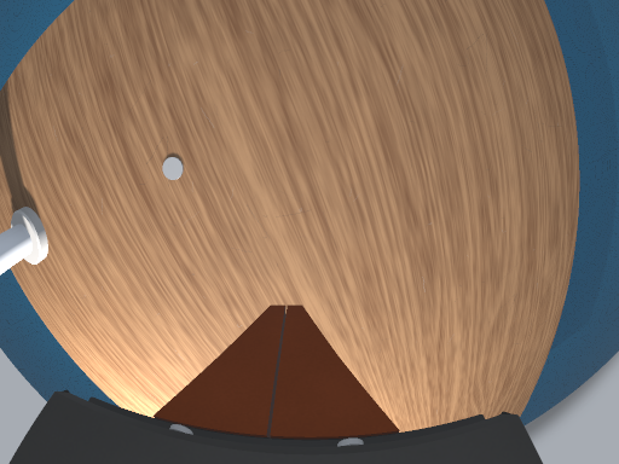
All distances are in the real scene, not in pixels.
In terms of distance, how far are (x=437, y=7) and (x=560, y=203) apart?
1.009ft

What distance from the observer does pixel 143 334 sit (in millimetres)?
328

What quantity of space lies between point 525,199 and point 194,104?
395mm

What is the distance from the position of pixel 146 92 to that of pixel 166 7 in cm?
9.5

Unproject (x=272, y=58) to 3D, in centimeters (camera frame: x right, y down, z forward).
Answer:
(-3.4, -15.8, 21.0)

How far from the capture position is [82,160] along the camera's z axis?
0.233 metres

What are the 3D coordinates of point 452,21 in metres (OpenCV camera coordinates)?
(0.148, -0.218, 0.190)

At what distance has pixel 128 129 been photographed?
0.740 feet

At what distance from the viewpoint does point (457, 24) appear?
19.2cm

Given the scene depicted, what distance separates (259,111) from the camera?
0.228 m

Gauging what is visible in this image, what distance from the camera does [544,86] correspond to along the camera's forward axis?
209 mm

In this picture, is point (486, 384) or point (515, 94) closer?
point (515, 94)

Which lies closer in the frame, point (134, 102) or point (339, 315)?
point (134, 102)

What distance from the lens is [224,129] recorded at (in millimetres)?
233

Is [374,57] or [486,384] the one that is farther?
[486,384]

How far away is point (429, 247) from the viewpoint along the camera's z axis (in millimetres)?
284

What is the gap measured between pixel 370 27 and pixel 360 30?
0.011 meters
